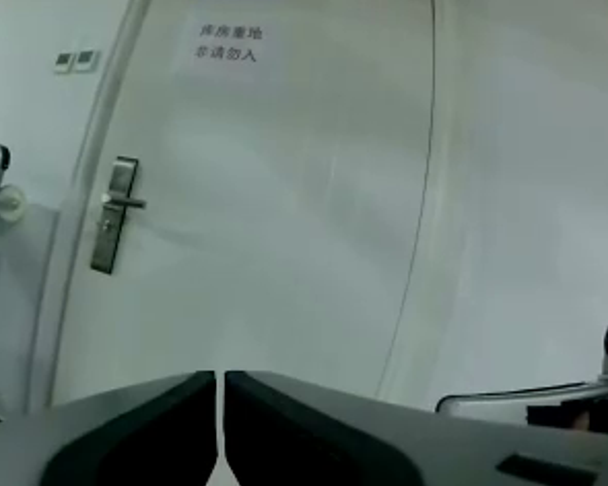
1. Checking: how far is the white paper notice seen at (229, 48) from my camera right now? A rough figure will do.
About 75 centimeters.
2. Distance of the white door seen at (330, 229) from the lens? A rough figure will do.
About 75 centimeters.
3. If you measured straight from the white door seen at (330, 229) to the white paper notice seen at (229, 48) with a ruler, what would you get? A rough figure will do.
About 57 centimeters.
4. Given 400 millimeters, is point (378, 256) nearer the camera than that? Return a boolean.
False
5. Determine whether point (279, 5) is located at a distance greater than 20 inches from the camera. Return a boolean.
True
